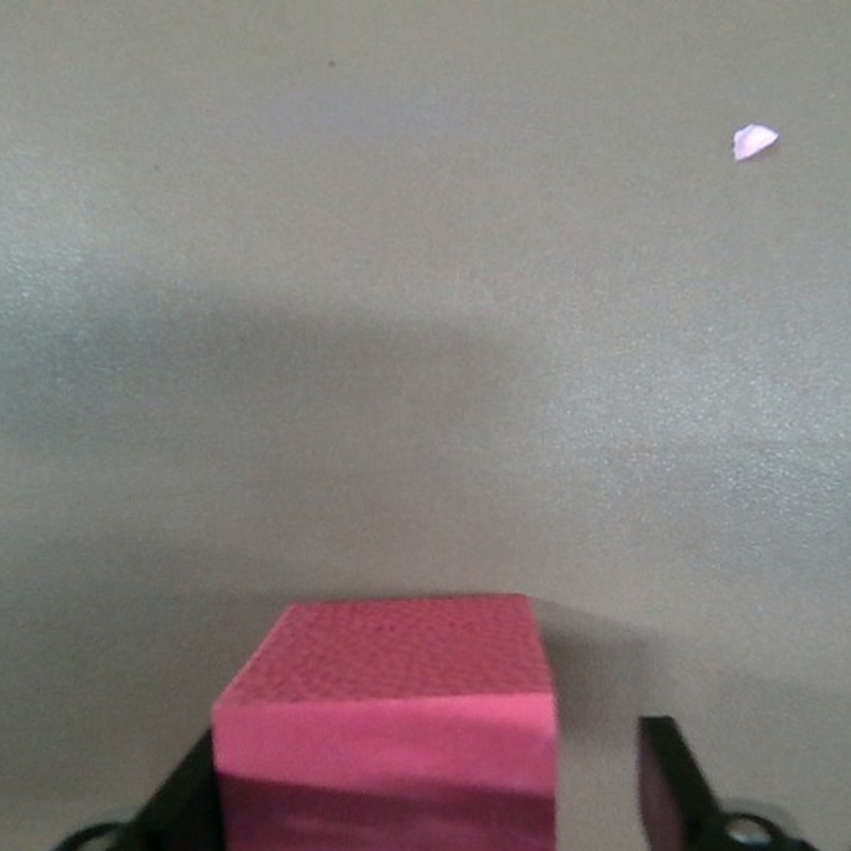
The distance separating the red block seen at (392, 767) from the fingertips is 4.1 cm.
